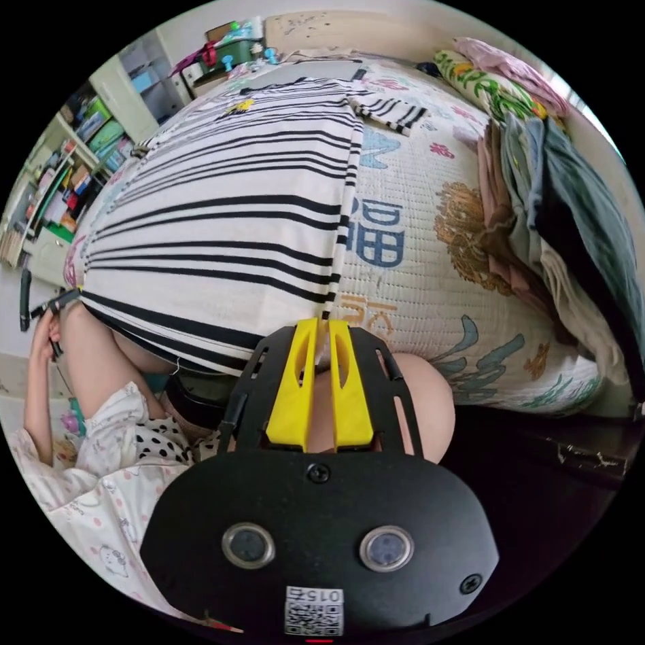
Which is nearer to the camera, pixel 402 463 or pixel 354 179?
pixel 402 463

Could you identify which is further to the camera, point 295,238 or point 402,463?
point 295,238

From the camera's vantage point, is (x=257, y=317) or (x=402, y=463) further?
(x=257, y=317)

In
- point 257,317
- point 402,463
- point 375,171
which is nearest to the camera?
point 402,463

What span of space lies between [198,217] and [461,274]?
1.209ft

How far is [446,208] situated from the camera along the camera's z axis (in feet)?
0.731

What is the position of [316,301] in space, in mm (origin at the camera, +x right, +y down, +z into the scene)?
(-7, -23, 208)

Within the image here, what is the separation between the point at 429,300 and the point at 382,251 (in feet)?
0.270

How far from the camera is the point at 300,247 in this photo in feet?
0.688

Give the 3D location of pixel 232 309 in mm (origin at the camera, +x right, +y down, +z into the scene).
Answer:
(-99, -15, 196)

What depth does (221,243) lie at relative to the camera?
206 millimetres

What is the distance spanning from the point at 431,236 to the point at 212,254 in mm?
282

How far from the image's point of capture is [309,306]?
8.12 inches

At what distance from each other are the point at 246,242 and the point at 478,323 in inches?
12.11

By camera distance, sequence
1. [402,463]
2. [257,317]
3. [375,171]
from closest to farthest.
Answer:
[402,463], [257,317], [375,171]

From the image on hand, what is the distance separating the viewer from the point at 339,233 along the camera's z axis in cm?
21.6

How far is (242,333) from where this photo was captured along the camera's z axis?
0.193m

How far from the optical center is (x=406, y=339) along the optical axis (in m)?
0.224

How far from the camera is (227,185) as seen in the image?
0.736 ft

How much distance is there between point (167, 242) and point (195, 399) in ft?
1.112

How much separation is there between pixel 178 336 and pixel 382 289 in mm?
251

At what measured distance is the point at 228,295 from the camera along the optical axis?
197mm

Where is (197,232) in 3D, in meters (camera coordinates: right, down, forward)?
(-0.170, -0.125, 0.212)
